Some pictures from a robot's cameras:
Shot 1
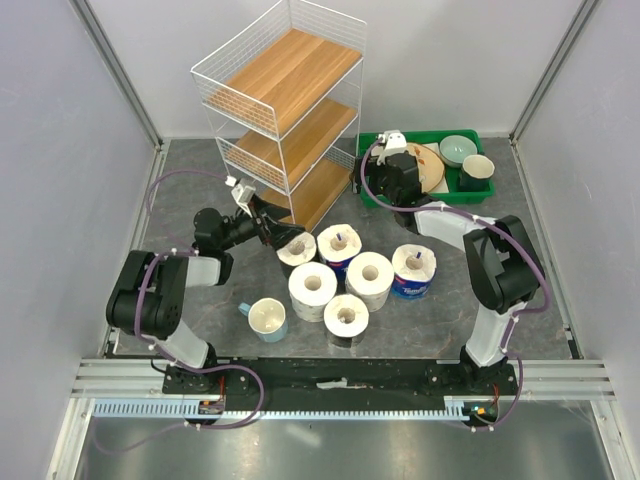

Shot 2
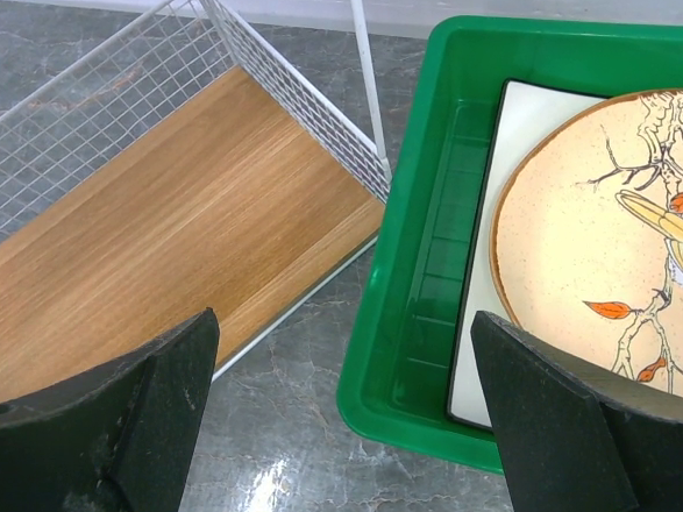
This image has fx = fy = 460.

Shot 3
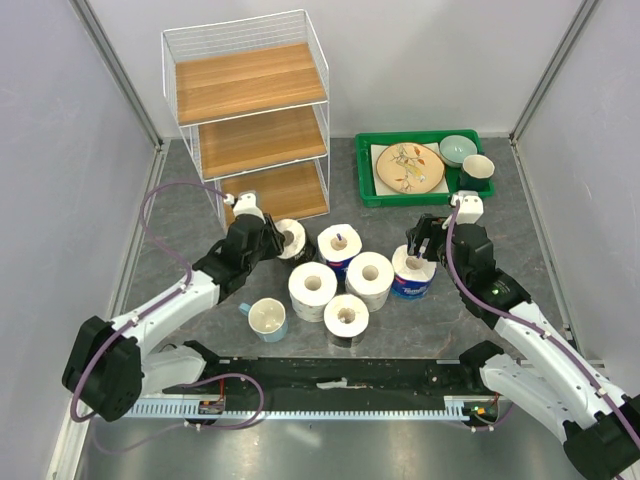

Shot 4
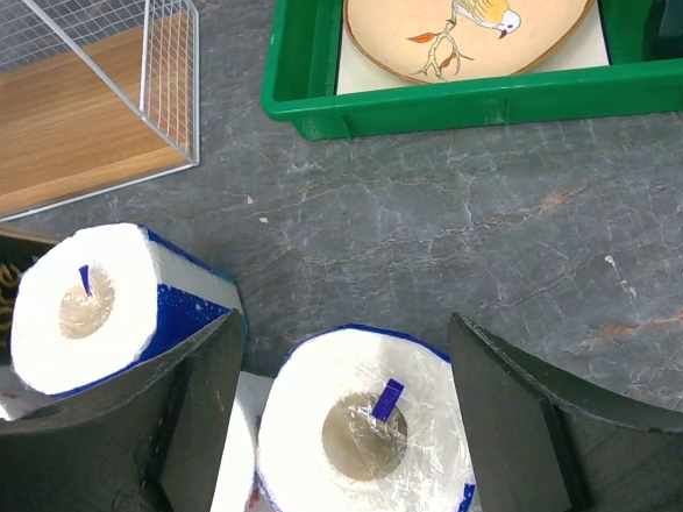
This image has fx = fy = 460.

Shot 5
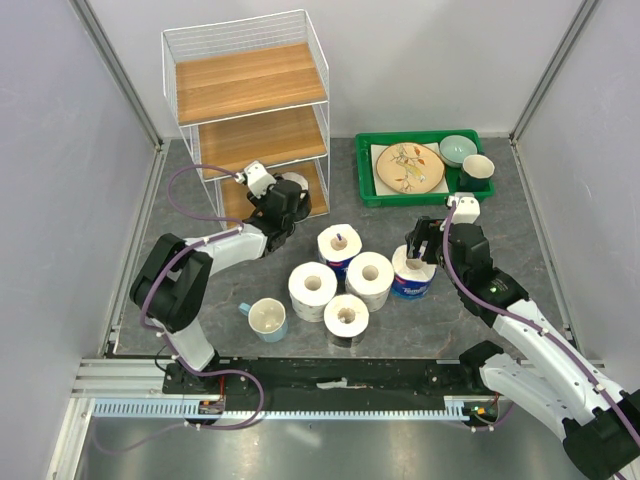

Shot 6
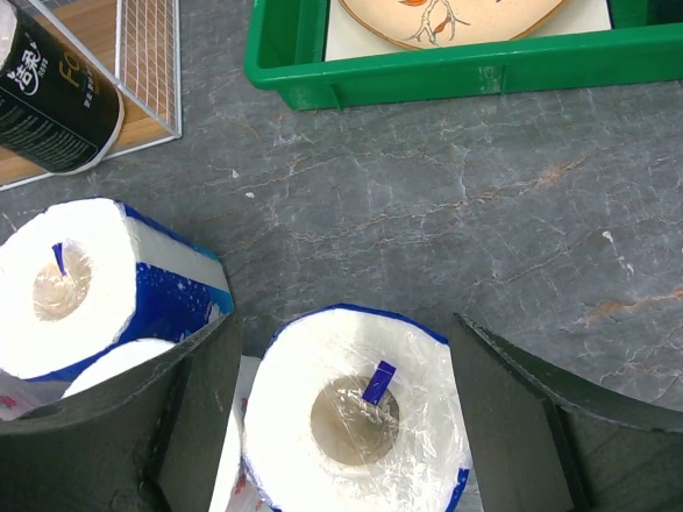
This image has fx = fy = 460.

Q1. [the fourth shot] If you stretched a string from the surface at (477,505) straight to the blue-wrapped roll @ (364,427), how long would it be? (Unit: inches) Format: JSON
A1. {"result_in": 5.1}

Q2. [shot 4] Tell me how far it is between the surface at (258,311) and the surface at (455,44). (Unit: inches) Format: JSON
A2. {"result_in": 10.6}

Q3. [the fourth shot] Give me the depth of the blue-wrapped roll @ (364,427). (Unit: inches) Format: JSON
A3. {"result_in": 8.2}

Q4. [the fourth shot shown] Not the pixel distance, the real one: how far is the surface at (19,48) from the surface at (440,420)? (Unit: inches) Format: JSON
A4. {"result_in": 25.6}

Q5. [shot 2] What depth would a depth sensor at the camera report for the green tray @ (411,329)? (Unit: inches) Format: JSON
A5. {"result_in": 10.5}

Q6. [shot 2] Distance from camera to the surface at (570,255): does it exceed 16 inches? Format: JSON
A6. {"result": false}

